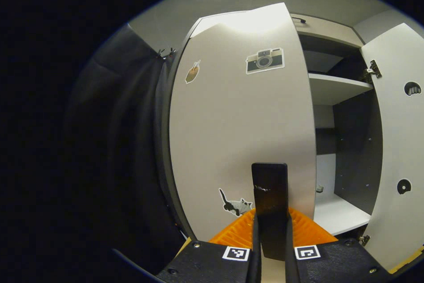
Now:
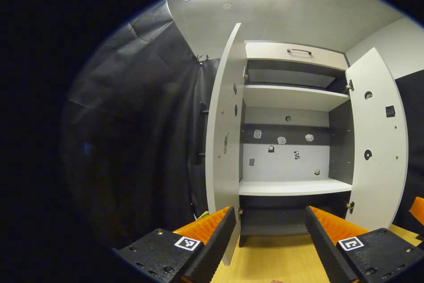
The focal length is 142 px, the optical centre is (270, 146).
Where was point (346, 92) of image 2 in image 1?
[366, 78]
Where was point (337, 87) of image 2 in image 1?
[346, 71]
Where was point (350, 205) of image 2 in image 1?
[364, 238]
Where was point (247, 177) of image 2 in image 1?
hidden
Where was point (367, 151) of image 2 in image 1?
[403, 182]
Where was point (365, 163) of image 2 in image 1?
[397, 197]
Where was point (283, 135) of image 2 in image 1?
hidden
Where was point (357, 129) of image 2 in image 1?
[389, 141]
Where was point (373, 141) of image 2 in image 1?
[415, 168]
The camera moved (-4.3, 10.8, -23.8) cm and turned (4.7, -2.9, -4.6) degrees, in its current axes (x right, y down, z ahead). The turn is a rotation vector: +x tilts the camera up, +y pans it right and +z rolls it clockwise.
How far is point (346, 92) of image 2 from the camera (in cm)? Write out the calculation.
Match in image 1: (366, 78)
Lens distortion: too large to triangulate
Depth ~ 53.6 cm
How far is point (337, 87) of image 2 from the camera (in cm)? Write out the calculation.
Match in image 1: (346, 71)
Lens distortion: too large to triangulate
Depth ~ 61.3 cm
